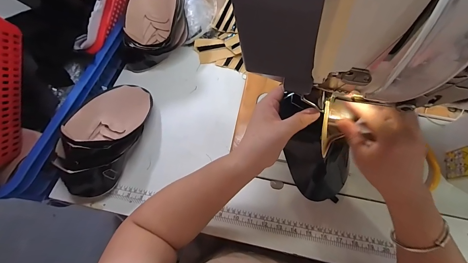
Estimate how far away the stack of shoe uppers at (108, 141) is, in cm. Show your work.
Opposite edges: (129, 84), (73, 195)
Actual size: about 24.5 cm
Size in pixels = sqrt((129 - 73)^2 + (195 - 84)^2) = 124 px
Focal length: about 250 px
Distance = focal length * actual size / size in pixels = 250 * 24.5 / 124 = 49.4 cm
